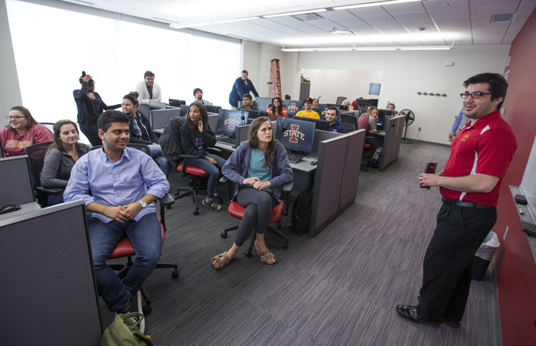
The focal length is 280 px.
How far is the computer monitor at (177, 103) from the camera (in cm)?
557.4
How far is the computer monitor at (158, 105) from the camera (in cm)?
505.5
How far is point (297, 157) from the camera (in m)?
3.057
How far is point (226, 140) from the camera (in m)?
3.865
